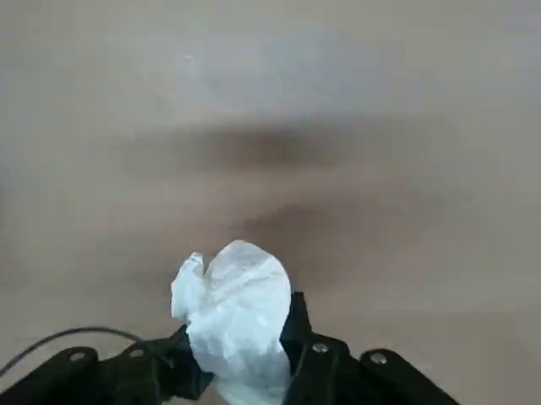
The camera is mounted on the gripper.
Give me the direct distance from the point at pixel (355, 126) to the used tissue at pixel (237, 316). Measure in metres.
My estimate is 0.142 metres.
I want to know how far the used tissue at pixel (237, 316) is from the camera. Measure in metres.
0.113 metres, roughly.
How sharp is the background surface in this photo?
It is very blurry, with smeared brown and beige tones and no crisp detail.
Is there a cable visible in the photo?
Yes, at the lower left
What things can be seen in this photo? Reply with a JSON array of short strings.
["crumpled white tissue", "black gripper", "thin dark cable", "screws", "blurry beige-brown surface"]
